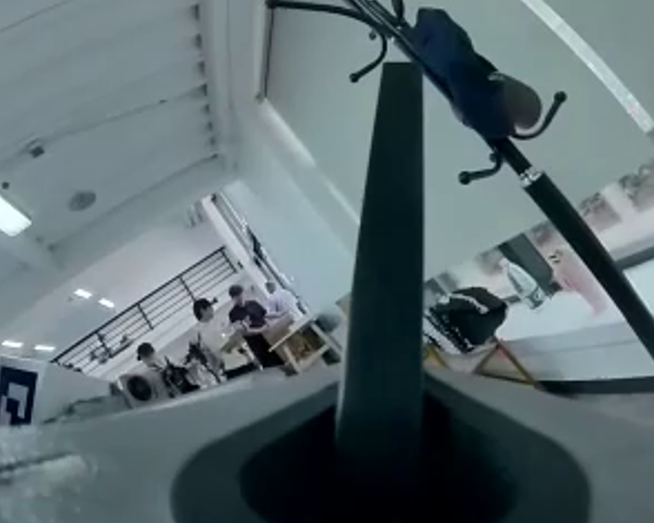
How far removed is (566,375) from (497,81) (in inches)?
52.50

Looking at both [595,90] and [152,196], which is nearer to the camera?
[595,90]

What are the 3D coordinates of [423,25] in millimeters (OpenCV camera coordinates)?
(165, -428, 495)

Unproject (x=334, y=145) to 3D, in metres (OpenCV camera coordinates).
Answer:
(0.034, -0.695, 1.952)

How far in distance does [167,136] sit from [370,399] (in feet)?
9.613

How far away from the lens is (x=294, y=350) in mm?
3236

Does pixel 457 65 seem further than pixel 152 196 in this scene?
No

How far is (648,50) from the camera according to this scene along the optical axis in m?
0.496

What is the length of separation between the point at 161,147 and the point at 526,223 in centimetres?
267.9

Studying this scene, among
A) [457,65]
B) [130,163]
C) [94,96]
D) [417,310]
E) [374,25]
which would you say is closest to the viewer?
[417,310]

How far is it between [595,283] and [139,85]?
2699 millimetres

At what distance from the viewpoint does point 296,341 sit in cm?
325.6

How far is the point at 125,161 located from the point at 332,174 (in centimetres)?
164.6

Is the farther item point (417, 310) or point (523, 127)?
point (523, 127)

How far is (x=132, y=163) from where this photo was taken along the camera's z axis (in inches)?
98.10

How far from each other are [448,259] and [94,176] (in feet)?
8.396

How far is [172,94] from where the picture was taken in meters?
2.188

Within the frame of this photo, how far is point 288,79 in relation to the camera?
1.945 meters

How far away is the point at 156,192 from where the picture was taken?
292.2cm

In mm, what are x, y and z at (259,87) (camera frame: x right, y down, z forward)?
(-527, -1217, 2215)

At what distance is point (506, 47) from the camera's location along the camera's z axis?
82.3 centimetres

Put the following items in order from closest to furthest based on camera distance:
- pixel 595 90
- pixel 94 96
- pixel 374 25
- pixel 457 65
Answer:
1. pixel 457 65
2. pixel 374 25
3. pixel 595 90
4. pixel 94 96

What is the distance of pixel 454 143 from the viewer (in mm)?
1224
